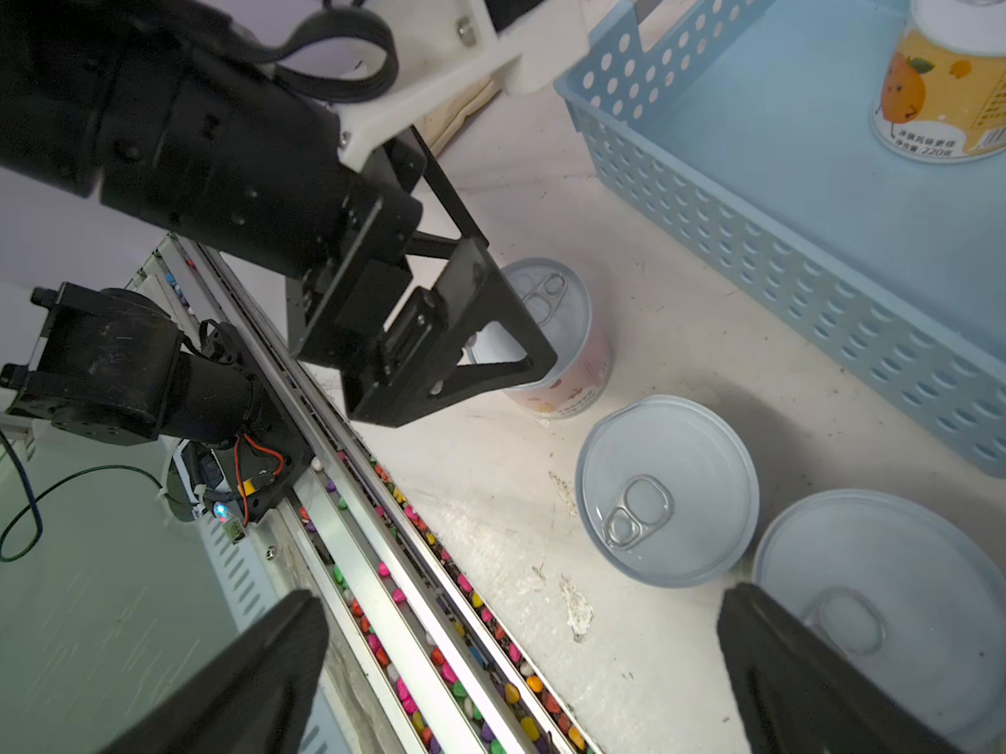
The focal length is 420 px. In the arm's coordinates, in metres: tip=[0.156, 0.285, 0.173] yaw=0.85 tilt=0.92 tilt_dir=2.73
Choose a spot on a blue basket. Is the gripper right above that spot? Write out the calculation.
Blue basket: at (921, 265)
Spot straight below the gripper: (628, 580)
Offset right in the picture ≈ 0.167 m
Offset up in the picture ≈ 0.144 m
Picture right, in the arm's axes = (cos(yaw), sin(yaw)) = (cos(0.85), sin(0.85)) = (0.660, 0.751)
Picture up, in the arm's axes = (-sin(yaw), cos(yaw)) = (-0.751, 0.660)
Move = offset right × picture right + offset up × picture up = 0.167 × (0.660, 0.751) + 0.144 × (-0.751, 0.660) = (0.002, 0.220) m
Goal = tip + move = (0.156, 0.285) + (0.002, 0.220) = (0.158, 0.505) m
Distance to move = √(0.002² + 0.220²) = 0.220 m
Lined up (within 0.02 m)? 0.220 ≥ 0.02, so no
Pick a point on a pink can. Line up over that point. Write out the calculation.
Pink can: at (552, 291)
Spot straight below the gripper: (628, 580)
Offset right in the picture ≈ -0.019 m
Offset up in the picture ≈ 0.138 m
Picture right, in the arm's axes = (cos(yaw), sin(yaw)) = (cos(0.85), sin(0.85)) = (0.660, 0.751)
Picture up, in the arm's axes = (-sin(yaw), cos(yaw)) = (-0.751, 0.660)
Move = offset right × picture right + offset up × picture up = -0.019 × (0.660, 0.751) + 0.138 × (-0.751, 0.660) = (-0.116, 0.077) m
Goal = tip + move = (0.156, 0.285) + (-0.116, 0.077) = (0.040, 0.362) m
Distance to move = √((-0.116)² + 0.077²) = 0.139 m
Lined up to begin with (within 0.02 m)? 0.139 ≥ 0.02, so no
